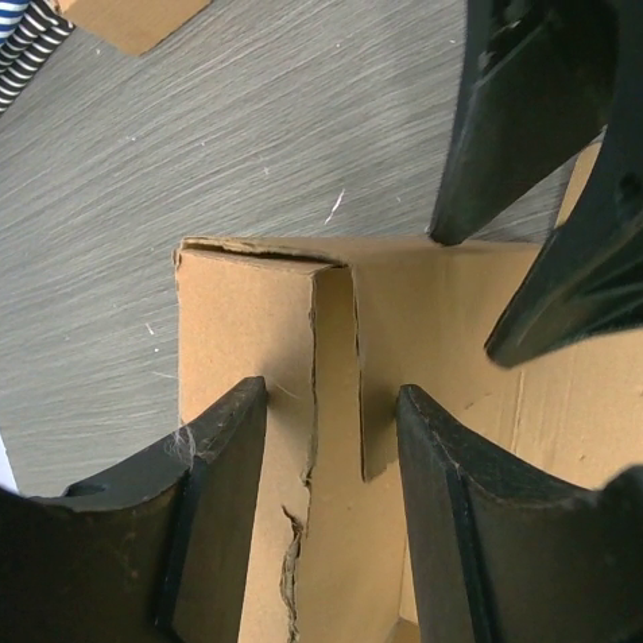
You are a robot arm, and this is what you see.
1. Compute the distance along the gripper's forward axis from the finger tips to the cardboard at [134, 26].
~29.1 cm
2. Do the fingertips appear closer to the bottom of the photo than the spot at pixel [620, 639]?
no
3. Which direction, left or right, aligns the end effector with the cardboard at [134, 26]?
left
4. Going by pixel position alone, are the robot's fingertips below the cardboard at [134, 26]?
yes
